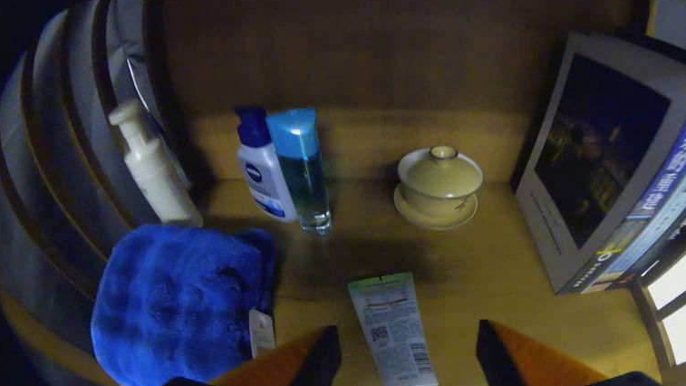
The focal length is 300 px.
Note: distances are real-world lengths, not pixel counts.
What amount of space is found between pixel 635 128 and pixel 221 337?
321 mm

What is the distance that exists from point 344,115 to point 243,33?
16.4cm

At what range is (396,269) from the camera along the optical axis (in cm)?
26.5

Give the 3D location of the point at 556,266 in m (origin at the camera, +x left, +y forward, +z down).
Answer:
(-0.194, 0.213, 0.077)

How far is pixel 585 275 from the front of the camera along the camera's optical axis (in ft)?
0.593

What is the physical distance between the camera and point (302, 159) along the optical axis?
0.246m

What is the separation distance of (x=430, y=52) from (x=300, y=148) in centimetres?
16.7

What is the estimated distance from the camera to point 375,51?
266 millimetres

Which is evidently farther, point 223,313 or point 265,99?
point 265,99

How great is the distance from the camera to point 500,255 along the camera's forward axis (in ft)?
0.856

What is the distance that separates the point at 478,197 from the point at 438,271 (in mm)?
133

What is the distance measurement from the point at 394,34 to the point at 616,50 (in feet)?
0.656

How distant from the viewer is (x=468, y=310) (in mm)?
220

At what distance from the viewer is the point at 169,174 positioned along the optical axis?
26.8cm

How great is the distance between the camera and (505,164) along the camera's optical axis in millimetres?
337

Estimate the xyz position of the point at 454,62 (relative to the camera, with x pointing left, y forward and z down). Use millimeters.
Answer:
(-103, 258, -155)

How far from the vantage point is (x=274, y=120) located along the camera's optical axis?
235 millimetres

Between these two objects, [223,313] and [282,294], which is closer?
[223,313]

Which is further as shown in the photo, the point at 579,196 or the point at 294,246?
the point at 294,246

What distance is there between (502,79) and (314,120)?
7.85 inches

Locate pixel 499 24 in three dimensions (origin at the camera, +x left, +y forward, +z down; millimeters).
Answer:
(-137, 216, -196)
